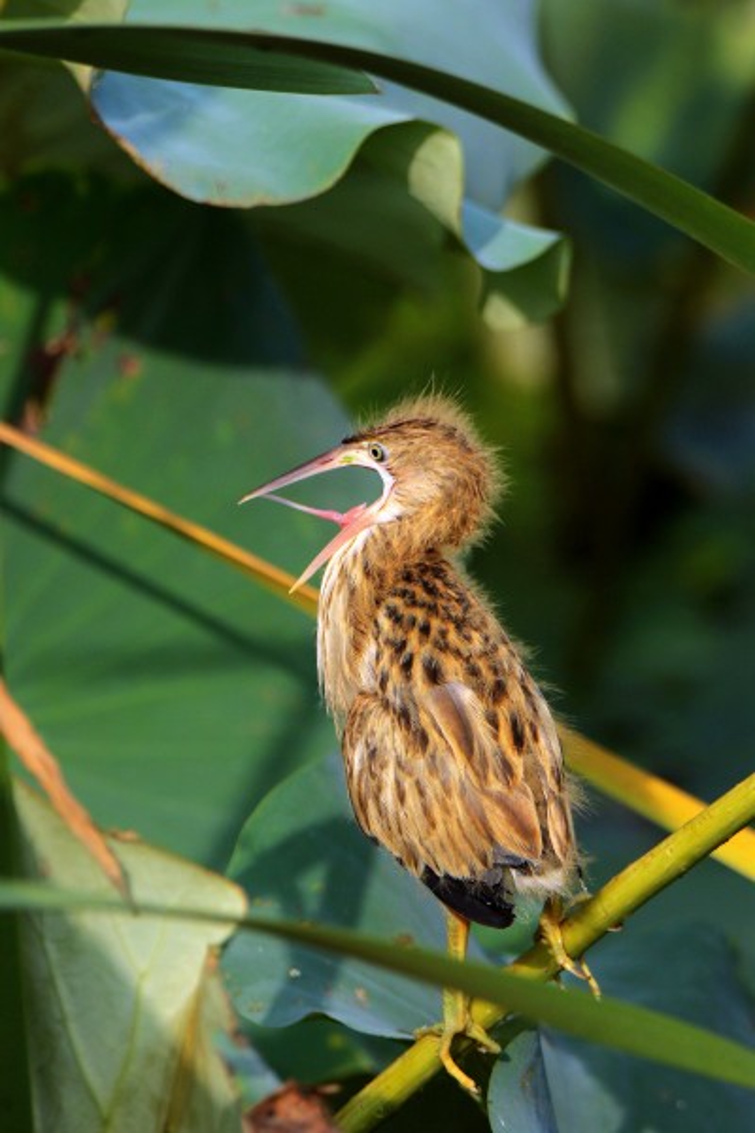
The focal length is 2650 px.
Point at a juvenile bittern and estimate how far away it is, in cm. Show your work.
Pixel: (435, 686)
Edges: (384, 420), (474, 1088)
Size in the image = √((474 − 384)² + (1088 − 420)²) = 674 px
True size ≈ 21.5 cm
Depth = focal length × true size / size in the image = 2650 × 21.5 / 674 = 84.5 cm
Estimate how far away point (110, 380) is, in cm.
110.0
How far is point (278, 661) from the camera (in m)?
1.074
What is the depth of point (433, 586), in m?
0.899
